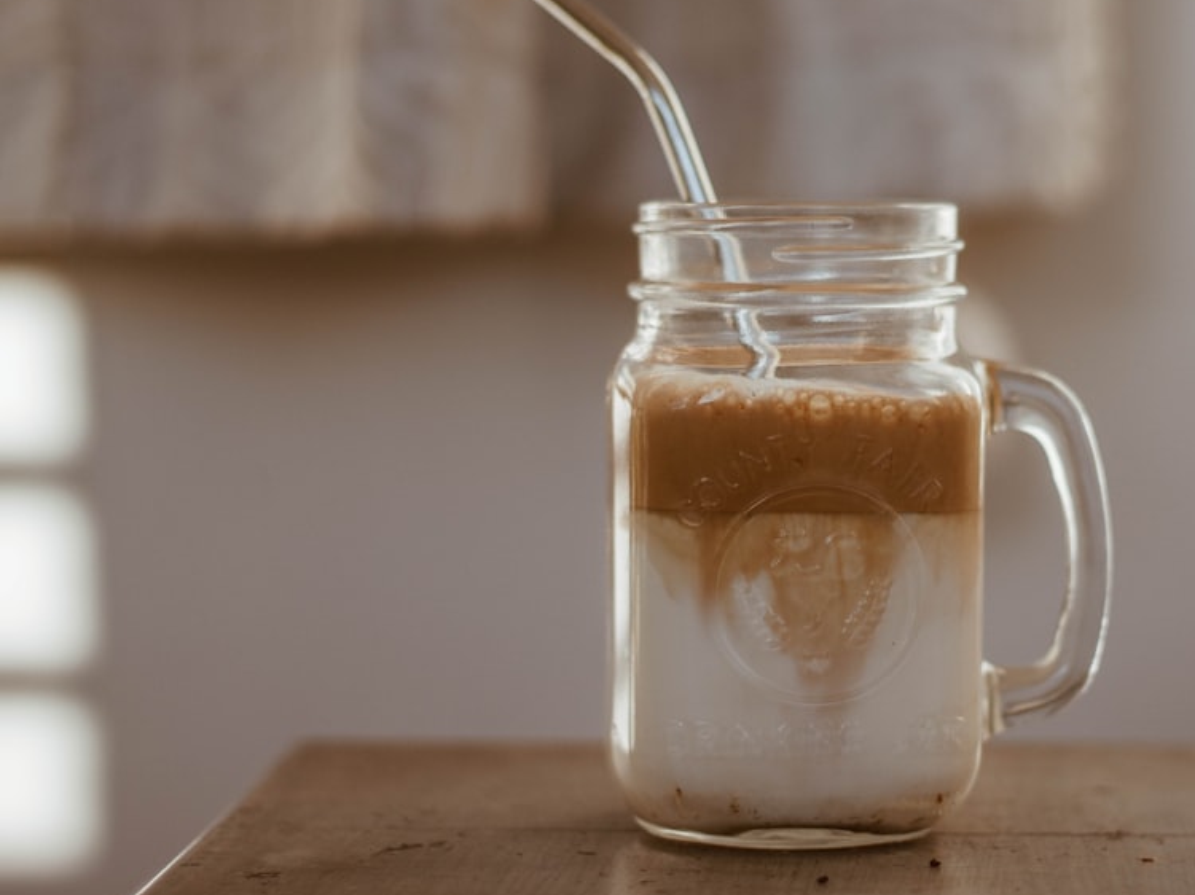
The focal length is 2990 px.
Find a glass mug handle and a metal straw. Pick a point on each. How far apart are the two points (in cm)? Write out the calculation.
Glass mug handle: pixel (1085, 543), depth: about 65.0 cm
Metal straw: pixel (665, 131), depth: about 64.7 cm
Gap across the image: about 12.8 cm
Depth gap = 65.0 - 64.7 = 0.3 cm
Total distance = sqrt(gap across the image^2 + depth gap^2) = sqrt(12.8^2 + 0.3^2) = 12.8 cm
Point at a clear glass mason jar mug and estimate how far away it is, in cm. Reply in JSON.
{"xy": [821, 527], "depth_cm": 60.5}
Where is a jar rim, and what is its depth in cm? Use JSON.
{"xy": [795, 212], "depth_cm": 61.8}
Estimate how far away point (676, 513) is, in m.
0.609
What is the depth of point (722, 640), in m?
0.607
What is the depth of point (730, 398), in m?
0.604
